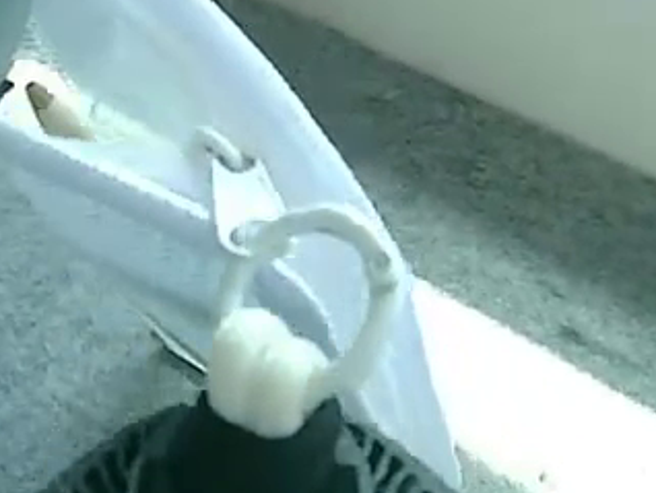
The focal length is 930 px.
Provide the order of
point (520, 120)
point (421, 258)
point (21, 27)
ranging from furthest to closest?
point (520, 120) → point (421, 258) → point (21, 27)

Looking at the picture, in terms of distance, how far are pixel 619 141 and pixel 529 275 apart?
0.118m

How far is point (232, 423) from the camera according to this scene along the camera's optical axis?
4.45 inches

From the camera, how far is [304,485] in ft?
0.376

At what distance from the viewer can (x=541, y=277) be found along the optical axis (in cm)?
40.4

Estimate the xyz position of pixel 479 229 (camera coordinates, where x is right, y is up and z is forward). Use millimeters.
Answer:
(69, 7, 423)

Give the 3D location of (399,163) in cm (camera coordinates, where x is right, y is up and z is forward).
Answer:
(3.5, 4.0, 45.5)

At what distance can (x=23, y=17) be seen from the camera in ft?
0.552

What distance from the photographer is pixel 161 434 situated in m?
0.120

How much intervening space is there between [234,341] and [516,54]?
1.343ft

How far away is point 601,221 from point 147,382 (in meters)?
0.230

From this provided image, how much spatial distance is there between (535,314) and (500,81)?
16.8 cm

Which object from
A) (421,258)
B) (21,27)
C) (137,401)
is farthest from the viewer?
(421,258)

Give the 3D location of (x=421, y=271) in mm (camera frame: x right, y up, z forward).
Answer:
(40, -11, 396)

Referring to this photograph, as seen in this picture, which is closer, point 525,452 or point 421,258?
point 525,452

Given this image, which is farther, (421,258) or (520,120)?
(520,120)

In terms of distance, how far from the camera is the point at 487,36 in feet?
1.629

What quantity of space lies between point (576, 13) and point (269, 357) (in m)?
0.393

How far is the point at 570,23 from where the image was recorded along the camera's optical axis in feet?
1.526

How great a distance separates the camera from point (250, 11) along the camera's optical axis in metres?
0.553

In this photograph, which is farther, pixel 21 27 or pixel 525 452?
pixel 525 452

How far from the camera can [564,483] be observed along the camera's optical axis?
12.66 inches

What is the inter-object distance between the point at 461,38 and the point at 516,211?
12.0 cm
